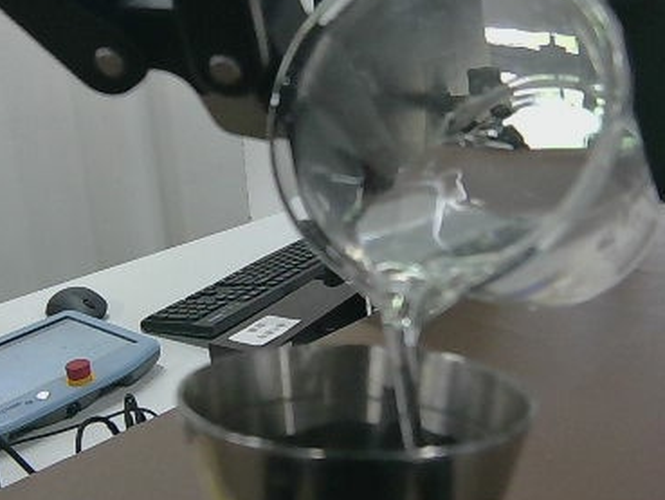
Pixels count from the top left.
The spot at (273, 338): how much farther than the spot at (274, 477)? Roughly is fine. 34 inches.
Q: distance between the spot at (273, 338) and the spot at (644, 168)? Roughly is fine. 34 inches.
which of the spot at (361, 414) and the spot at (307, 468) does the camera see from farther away The spot at (361, 414).
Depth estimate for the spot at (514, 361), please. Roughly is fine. 31 inches.
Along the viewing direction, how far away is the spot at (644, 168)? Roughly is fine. 5 inches.
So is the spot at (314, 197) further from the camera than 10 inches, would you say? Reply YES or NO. NO.
